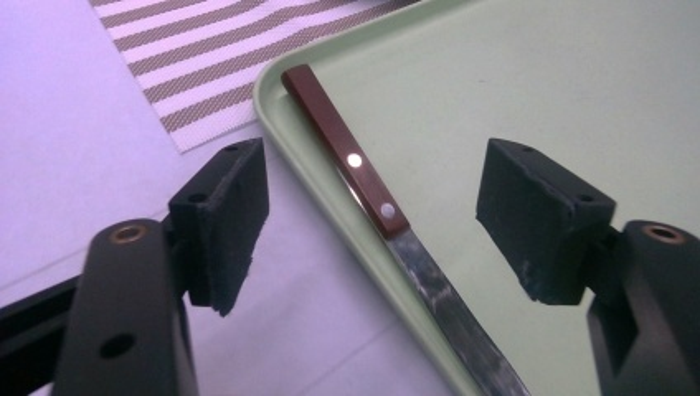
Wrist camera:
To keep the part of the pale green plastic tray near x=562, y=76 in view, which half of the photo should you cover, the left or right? Left
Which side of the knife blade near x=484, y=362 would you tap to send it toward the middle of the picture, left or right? Right
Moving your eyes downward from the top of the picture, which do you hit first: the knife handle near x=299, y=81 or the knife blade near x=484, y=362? The knife handle
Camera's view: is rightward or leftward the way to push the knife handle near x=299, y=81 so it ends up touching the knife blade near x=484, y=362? Rightward
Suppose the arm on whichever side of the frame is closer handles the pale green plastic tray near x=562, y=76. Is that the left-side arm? No
